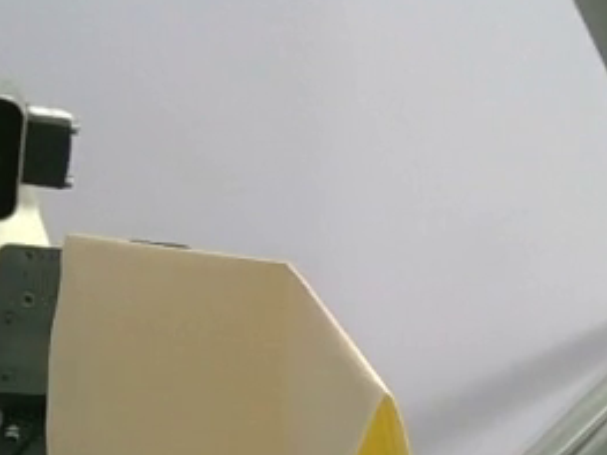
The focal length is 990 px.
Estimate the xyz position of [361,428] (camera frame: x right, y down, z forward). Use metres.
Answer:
(0.007, 0.025, 0.120)

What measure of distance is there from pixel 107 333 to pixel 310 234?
0.552 metres

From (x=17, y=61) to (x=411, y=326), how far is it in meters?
0.353

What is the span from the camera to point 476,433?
0.841 m

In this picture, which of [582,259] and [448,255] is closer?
[448,255]

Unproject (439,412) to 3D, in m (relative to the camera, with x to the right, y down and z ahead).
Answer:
(0.115, 0.156, 0.822)

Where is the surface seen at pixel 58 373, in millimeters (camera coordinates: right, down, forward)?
(-50, 30, 202)

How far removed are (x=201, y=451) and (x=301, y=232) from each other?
0.578 metres

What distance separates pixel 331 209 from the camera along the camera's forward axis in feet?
2.444

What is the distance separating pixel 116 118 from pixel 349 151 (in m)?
0.171

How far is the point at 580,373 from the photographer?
0.872m

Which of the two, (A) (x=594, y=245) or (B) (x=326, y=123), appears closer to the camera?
(B) (x=326, y=123)

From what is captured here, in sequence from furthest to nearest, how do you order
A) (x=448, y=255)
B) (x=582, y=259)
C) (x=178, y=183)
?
(x=582, y=259) → (x=448, y=255) → (x=178, y=183)

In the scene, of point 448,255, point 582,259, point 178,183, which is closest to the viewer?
point 178,183

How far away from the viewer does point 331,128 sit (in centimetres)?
73.2

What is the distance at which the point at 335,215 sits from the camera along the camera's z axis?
74.7cm

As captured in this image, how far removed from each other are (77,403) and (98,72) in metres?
0.495

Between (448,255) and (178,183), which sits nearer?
(178,183)

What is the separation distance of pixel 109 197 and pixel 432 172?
0.809 ft

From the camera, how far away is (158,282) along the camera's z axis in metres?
0.183

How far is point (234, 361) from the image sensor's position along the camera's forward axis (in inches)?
6.44

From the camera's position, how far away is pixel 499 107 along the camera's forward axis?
781 millimetres

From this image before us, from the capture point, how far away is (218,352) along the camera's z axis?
0.550 ft
